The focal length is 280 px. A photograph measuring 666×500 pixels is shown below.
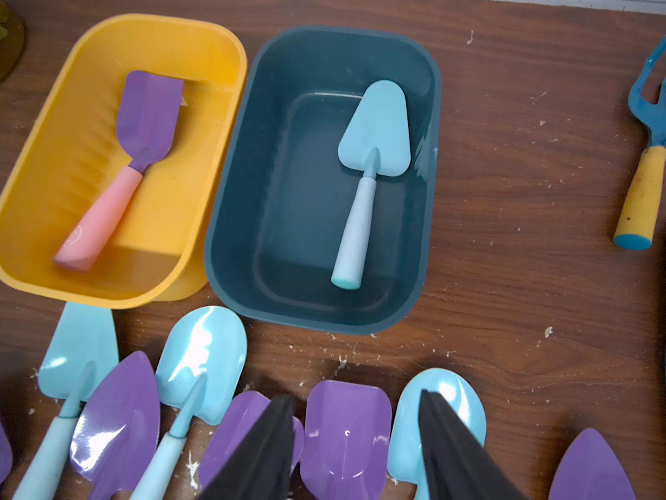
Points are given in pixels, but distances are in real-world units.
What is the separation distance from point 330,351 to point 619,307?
0.898 feet

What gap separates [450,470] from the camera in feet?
0.200

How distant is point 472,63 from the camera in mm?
329

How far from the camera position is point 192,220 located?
11.79 inches

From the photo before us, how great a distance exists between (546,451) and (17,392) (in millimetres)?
465

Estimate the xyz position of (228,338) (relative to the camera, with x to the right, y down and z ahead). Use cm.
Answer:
(-9.1, 7.3, 25.1)

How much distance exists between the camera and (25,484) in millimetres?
226

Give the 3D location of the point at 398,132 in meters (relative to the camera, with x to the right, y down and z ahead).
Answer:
(0.068, -0.111, 0.284)

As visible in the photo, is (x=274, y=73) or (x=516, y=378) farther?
(x=274, y=73)

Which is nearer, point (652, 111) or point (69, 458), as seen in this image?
point (69, 458)

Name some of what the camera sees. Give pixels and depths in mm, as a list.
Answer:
- yellow box (43, 151): 259 mm
- square purple blade (345, 433): 227 mm
- rounded light-blue blade (465, 404): 225 mm
- blue three-pronged rake (665, 113): 290 mm
- teal box (272, 131): 290 mm

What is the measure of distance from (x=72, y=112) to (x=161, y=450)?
294 mm

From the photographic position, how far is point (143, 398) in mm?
244

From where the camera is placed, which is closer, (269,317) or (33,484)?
(269,317)

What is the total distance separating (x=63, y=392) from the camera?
0.842ft

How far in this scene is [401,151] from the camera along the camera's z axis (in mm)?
283

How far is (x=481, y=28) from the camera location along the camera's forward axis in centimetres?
34.2

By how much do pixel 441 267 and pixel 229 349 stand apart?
0.208 m
